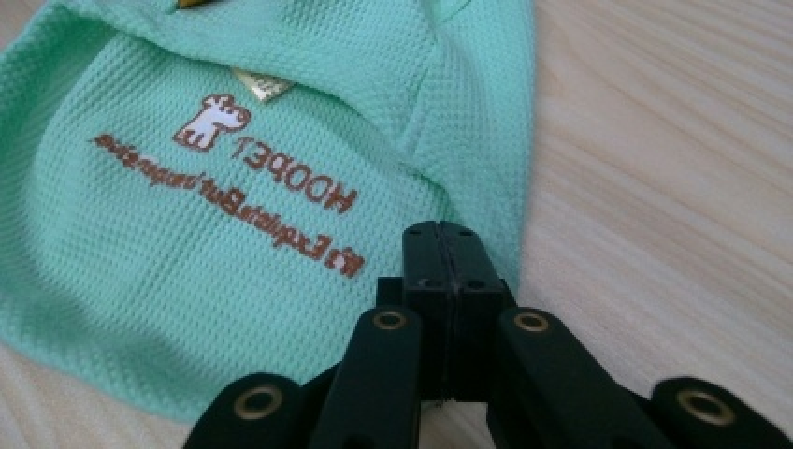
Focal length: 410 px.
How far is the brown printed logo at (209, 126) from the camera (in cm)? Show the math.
True size ≈ 1.9 cm
Endpoints: (190, 146), (233, 102)
Size in pixels = √((233 − 190)² + (146 − 102)²) = 62 px
Depth = focal length × true size / size in pixels = 410 × 1.9 / 62 = 12.6 cm
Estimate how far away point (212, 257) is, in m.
0.10
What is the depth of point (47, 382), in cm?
10.6
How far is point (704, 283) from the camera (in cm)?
11.0
